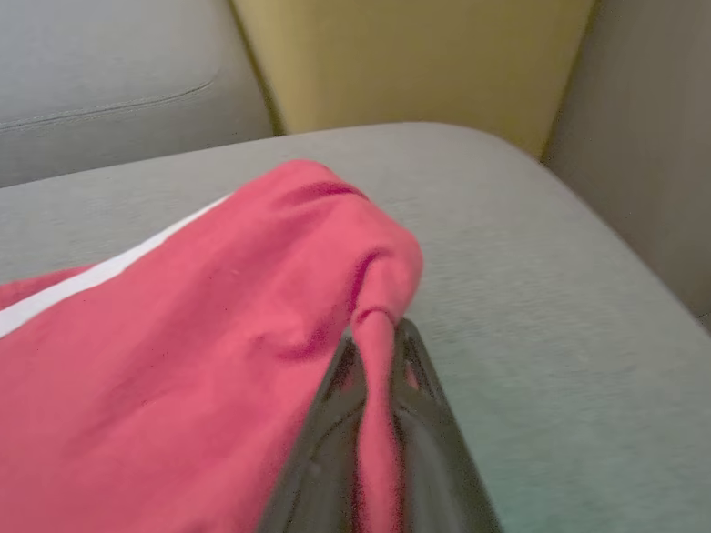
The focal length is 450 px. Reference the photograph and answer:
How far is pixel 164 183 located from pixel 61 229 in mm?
67

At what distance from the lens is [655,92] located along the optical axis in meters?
0.429

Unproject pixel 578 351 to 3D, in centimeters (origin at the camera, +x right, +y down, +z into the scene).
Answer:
(10.7, 4.1, 20.7)

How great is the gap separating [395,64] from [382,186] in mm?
170

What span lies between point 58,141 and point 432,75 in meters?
0.354

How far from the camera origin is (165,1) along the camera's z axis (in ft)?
2.030

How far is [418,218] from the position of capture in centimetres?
27.6

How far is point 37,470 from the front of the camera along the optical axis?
0.477ft

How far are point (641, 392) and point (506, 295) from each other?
76mm

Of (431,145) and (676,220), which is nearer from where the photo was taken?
(431,145)

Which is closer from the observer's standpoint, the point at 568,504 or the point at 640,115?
the point at 568,504

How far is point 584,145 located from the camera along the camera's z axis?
52.8 centimetres

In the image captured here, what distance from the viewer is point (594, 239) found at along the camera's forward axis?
0.275 meters

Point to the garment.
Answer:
(157, 372)

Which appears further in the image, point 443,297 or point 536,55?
point 536,55

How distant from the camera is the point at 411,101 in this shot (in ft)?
1.442

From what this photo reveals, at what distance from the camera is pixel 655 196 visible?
1.492 ft

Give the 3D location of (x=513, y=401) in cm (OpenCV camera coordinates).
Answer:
(6.8, 5.8, 18.7)
